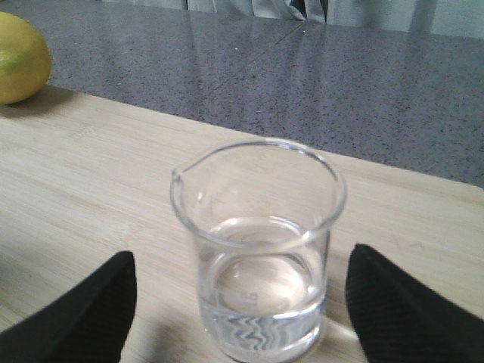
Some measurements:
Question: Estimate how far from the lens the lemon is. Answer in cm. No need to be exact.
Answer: 26 centimetres

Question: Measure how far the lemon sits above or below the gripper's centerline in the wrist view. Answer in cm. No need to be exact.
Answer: Up by 6 centimetres

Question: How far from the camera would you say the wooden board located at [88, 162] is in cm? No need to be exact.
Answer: 23 centimetres

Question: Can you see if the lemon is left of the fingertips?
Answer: Yep

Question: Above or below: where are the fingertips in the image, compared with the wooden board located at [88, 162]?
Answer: Below

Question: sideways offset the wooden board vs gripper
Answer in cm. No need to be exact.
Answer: Left by 9 centimetres

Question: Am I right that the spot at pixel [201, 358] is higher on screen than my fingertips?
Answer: Nope

